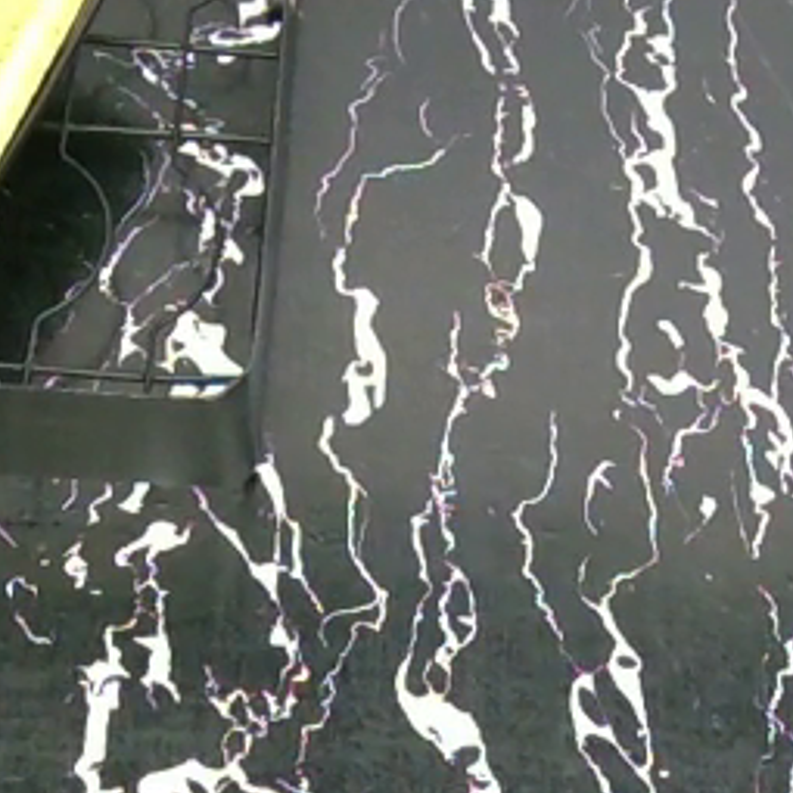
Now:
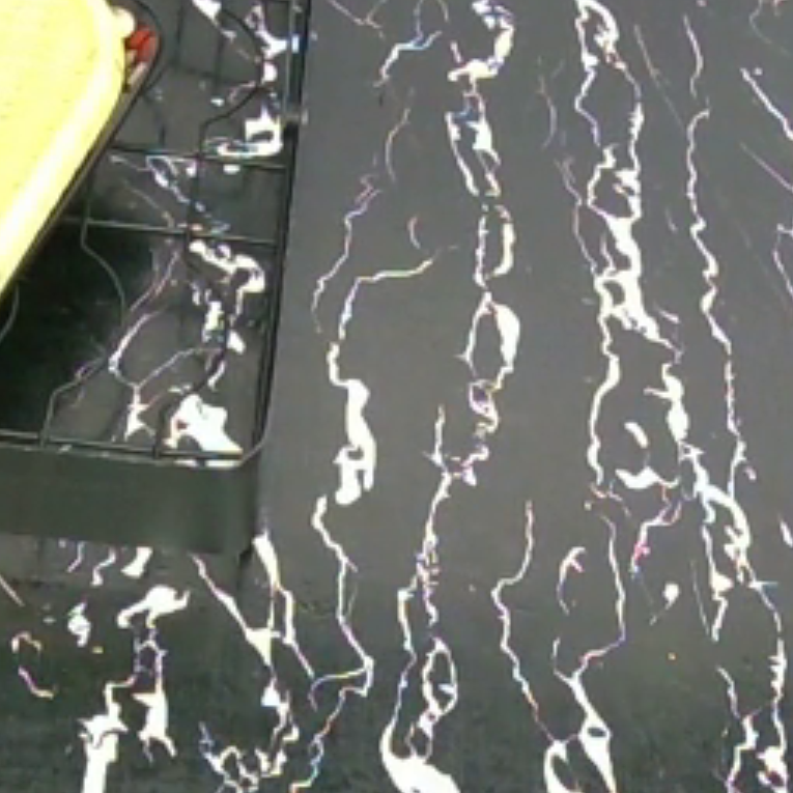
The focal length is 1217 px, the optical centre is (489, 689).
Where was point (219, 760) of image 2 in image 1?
[225, 704]
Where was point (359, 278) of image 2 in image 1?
[365, 174]
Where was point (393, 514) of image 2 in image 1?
[406, 433]
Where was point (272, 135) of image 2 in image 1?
[268, 18]
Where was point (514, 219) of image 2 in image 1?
[535, 98]
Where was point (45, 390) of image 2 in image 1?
[31, 314]
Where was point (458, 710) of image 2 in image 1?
[478, 643]
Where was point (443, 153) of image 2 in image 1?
[456, 28]
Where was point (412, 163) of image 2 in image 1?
[422, 41]
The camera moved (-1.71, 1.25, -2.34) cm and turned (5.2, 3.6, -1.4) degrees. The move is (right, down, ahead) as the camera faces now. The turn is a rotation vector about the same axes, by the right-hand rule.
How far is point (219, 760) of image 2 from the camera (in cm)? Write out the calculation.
Match in image 1: (225, 704)
Lens distortion: small
Corrected for the turn = (225, 704) rotated by (-5.2, -3.6, 1.4) degrees = (140, 808)
Disparity in x = 140 - 219 = -79 px
Pixels from centre = 140 - 489 = -349 px
Depth = (focal length * move right - pixels from centre * move ahead) / disparity = (1217 * (-1.71) - (-349) * (-2.34)) / (-79) = (-2081.07 - 816.66) / (-79) = -2897.73 / (-79) = 36.7 cm
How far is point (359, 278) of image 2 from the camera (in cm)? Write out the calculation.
Match in image 1: (365, 174)
Lens distortion: small
Corrected for the turn = (365, 174) rotated by (-5.2, -3.6, 1.4) degrees = (304, 293)
Disparity in x = 304 - 359 = -55 px
Pixels from centre = 304 - 489 = -185 px
Depth = (focal length * move right - pixels from centre * move ahead) / disparity = (1217 * (-1.71) - (-185) * (-2.34)) / (-55) = (-2081.07 - 432.9) / (-55) = -2513.97 / (-55) = 45.7 cm
